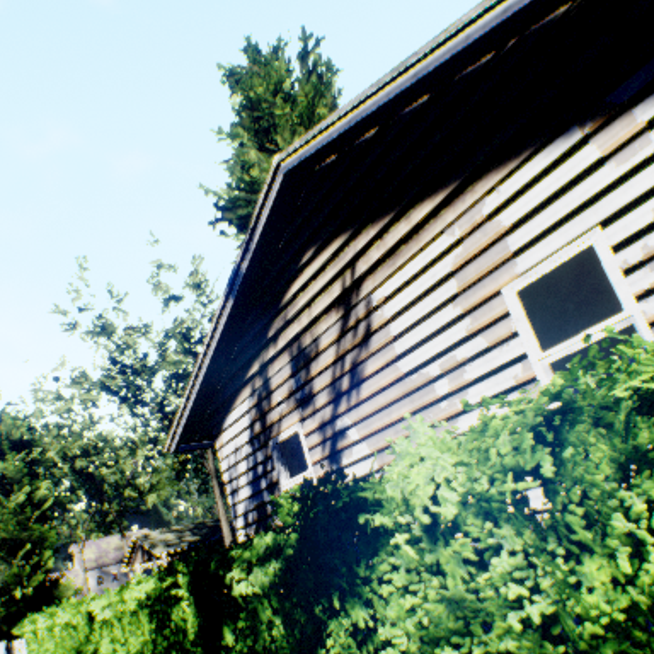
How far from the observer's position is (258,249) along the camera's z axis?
27.6ft

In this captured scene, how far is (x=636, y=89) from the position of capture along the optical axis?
179 inches

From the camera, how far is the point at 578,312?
9.49 m

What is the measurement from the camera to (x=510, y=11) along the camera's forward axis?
4872mm

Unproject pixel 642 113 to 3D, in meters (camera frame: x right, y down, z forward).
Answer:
(2.42, -1.61, 4.50)

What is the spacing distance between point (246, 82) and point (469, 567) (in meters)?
18.9

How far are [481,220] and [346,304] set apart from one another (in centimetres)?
227

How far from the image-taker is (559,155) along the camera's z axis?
504cm

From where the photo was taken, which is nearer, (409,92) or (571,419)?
(571,419)

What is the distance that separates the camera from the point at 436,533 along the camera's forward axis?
3.81m

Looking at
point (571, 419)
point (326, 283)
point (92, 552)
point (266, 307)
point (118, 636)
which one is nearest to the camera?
point (571, 419)

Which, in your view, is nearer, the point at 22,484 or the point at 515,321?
the point at 515,321

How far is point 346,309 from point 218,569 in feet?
12.0

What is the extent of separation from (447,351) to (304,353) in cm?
276

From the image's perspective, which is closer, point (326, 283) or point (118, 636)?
point (326, 283)

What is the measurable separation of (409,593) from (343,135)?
509cm

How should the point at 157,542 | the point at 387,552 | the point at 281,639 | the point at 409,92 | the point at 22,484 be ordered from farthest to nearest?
the point at 157,542, the point at 22,484, the point at 409,92, the point at 281,639, the point at 387,552

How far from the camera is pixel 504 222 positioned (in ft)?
17.9

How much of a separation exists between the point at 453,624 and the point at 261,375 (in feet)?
20.3

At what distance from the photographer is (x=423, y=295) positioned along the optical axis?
629 centimetres

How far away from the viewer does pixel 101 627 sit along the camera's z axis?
14.3 meters

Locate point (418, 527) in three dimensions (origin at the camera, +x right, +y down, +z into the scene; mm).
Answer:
(661, 1483, 3897)

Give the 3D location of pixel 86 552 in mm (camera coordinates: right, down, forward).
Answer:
(-34919, 32716, 74261)
